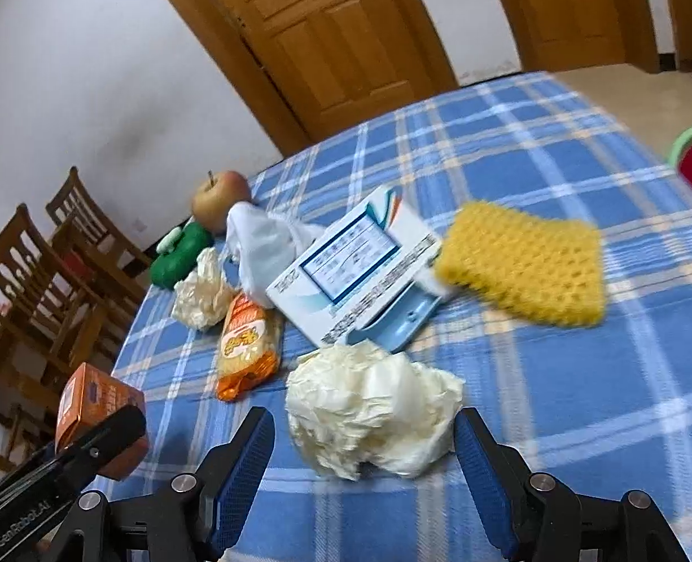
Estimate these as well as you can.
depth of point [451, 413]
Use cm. 10.8 cm.
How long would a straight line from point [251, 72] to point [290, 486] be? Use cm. 190.2 cm.
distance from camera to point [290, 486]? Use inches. 5.7 in.
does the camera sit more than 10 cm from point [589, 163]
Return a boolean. True
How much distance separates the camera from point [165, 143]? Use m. 1.685 m.
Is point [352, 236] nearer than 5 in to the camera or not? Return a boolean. False
